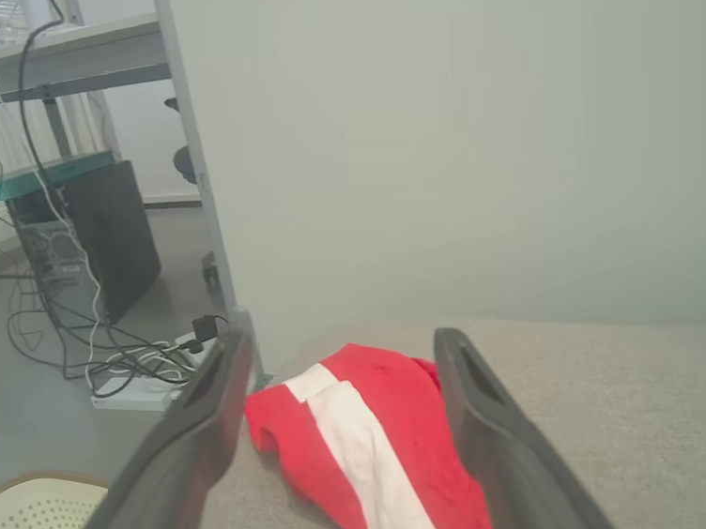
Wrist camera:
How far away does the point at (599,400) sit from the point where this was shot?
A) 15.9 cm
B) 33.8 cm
B
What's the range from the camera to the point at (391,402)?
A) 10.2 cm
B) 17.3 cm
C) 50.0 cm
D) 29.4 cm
D
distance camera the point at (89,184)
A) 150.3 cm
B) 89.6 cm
A
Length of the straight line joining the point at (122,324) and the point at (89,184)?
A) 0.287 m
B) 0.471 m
B
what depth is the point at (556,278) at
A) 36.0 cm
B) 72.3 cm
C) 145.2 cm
B
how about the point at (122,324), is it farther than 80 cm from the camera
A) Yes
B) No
A
